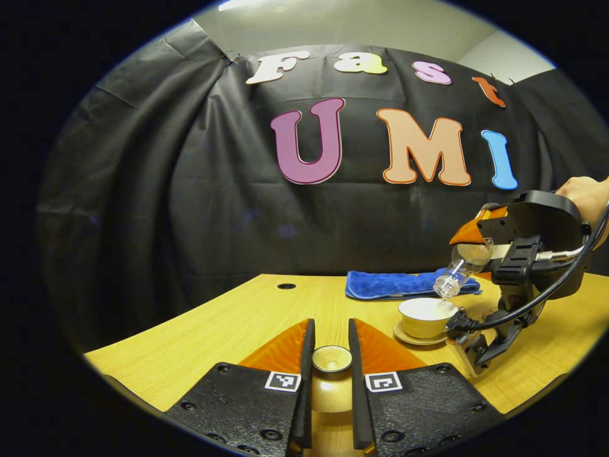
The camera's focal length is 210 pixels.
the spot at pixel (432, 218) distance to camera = 56.2 cm
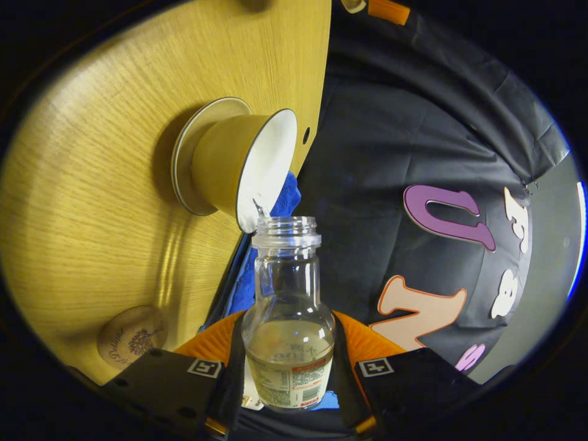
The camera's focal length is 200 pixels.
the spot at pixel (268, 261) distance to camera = 11.2 cm
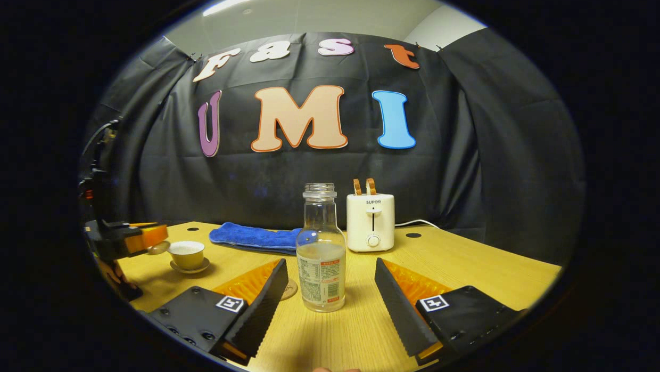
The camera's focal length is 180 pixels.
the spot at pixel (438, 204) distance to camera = 68.1 cm
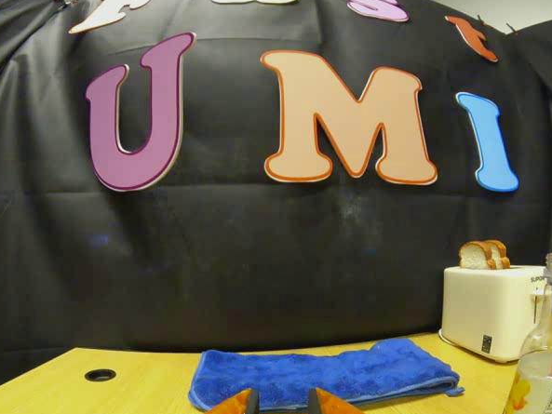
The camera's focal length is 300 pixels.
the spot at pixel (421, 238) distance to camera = 51.3 cm
